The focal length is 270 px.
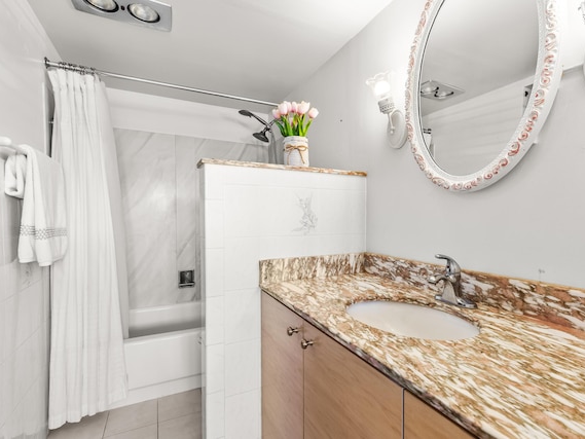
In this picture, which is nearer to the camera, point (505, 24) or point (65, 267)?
point (505, 24)

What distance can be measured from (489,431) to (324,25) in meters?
1.80

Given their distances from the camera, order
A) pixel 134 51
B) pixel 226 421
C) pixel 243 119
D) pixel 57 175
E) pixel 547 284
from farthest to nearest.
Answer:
1. pixel 243 119
2. pixel 134 51
3. pixel 57 175
4. pixel 226 421
5. pixel 547 284

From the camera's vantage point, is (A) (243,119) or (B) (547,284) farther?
(A) (243,119)

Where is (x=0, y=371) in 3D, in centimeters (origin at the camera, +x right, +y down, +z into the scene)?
(-110, 58, 107)

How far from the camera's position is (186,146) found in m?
2.57

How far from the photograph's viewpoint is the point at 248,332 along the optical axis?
125 cm

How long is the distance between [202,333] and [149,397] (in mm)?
993

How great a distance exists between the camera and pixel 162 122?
2.50m

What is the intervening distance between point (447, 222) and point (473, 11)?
77 centimetres

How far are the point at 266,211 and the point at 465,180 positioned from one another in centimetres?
82

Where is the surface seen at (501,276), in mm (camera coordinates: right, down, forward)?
(699, 189, 884)

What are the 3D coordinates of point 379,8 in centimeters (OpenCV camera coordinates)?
(45, -109, 139)

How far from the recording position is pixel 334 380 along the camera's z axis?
752mm

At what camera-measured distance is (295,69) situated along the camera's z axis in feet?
6.48

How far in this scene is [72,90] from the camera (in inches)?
63.6

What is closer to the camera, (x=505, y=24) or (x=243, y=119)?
(x=505, y=24)

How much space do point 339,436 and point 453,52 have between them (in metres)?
1.36

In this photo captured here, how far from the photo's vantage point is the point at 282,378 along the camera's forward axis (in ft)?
3.51

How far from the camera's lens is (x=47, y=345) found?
1540mm

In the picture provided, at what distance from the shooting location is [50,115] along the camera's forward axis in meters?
1.70

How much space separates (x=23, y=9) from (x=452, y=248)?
7.37 ft

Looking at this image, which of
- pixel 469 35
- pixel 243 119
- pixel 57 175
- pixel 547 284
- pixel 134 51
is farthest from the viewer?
pixel 243 119
